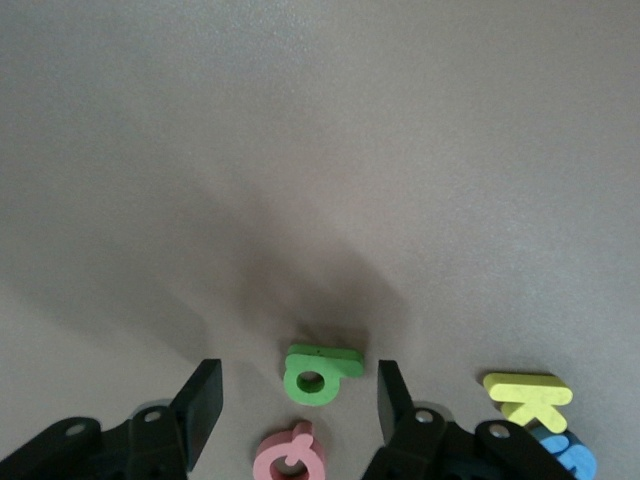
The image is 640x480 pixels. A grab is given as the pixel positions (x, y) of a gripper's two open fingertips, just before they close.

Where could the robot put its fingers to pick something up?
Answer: [[273, 327], [354, 404]]

